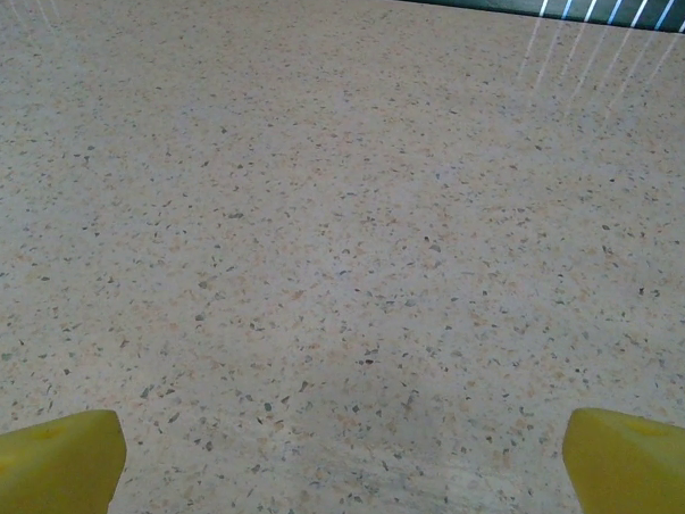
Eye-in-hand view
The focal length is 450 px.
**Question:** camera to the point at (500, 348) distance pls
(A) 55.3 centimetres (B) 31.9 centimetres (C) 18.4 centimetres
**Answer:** C

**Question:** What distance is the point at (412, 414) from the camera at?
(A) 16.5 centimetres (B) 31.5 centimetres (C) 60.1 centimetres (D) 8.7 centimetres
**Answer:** A

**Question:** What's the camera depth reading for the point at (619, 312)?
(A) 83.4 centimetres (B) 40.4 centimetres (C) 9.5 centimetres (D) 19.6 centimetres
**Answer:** D

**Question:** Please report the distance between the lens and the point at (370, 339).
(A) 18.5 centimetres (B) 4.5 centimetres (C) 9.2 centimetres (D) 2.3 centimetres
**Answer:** A

